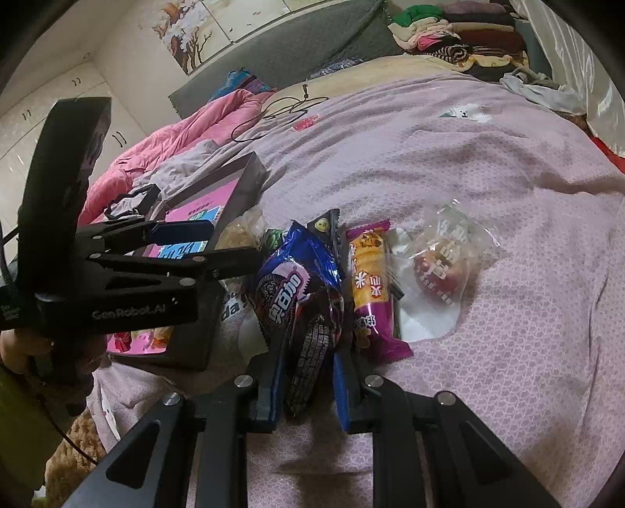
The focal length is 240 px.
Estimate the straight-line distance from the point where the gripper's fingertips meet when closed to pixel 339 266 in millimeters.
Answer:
44

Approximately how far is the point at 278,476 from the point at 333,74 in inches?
65.37

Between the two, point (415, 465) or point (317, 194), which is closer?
point (415, 465)

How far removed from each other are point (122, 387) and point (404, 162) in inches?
14.00

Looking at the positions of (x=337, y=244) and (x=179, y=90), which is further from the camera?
(x=179, y=90)

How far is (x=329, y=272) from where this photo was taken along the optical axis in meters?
0.132

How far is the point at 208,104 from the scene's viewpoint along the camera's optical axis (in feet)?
2.780

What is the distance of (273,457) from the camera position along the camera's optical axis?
10.4 cm

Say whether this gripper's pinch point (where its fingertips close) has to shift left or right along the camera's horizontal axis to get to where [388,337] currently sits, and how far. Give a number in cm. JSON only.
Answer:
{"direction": "right", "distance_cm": 3.7}

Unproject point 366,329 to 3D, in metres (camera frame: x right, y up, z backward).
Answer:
(0.028, -0.027, -0.112)

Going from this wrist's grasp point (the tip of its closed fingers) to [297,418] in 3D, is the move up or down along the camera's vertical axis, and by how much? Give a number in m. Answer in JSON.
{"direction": "down", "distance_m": 0.042}

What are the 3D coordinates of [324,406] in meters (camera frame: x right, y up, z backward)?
(0.007, -0.069, -0.111)

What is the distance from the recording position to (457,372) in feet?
0.296

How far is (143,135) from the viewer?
2050mm

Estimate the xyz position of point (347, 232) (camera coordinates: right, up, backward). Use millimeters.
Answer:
(26, 28, -163)

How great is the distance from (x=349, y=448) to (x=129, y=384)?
22.4 centimetres

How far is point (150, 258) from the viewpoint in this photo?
0.343 feet

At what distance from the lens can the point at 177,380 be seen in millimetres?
161

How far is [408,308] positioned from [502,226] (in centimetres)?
8.9

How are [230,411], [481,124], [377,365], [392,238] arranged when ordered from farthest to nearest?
[481,124], [392,238], [377,365], [230,411]

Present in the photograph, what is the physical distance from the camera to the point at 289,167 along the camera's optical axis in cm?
29.0

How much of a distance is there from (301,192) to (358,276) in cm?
14.5

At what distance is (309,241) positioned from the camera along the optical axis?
0.140 meters

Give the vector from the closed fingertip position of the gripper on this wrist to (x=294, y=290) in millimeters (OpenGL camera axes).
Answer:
(-10, 27, -6)

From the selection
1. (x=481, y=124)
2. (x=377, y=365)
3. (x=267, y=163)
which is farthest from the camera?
(x=267, y=163)

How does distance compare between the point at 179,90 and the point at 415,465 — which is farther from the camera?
the point at 179,90

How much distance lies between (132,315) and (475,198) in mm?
216
